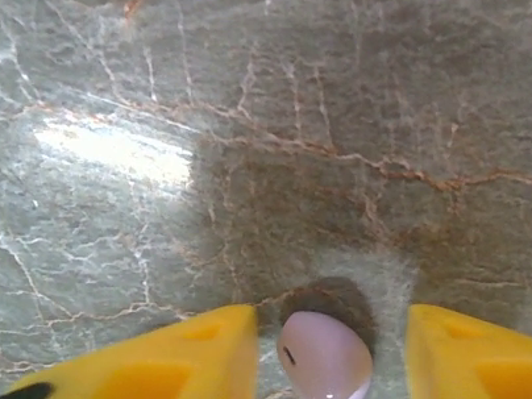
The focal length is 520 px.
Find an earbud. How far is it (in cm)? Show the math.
Location: (327, 361)
Opposite edges: (294, 388), (370, 357)
Size in pixels = √((370 − 294)² + (388 − 357)²) = 82 px
Actual size ≈ 1.5 cm
Distance = focal length × actual size / size in pixels = 520 × 1.5 / 82 = 9.5 cm
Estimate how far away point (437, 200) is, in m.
0.082
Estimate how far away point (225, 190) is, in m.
0.085
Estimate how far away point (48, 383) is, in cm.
6.3
